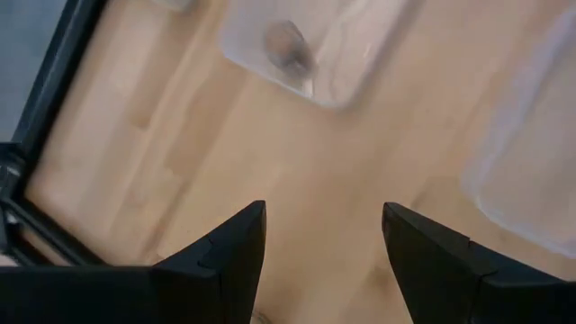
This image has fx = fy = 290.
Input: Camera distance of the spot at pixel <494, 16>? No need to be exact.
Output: 29cm.
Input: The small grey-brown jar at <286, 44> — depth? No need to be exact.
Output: 27cm.
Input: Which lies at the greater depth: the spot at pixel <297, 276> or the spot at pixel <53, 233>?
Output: The spot at pixel <53, 233>.
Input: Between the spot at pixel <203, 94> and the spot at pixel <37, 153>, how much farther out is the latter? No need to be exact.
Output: 7cm.
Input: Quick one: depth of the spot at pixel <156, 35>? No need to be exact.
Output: 38cm.
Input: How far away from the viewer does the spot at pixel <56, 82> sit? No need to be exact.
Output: 41cm.
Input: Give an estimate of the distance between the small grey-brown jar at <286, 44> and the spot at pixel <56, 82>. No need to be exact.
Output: 36cm.
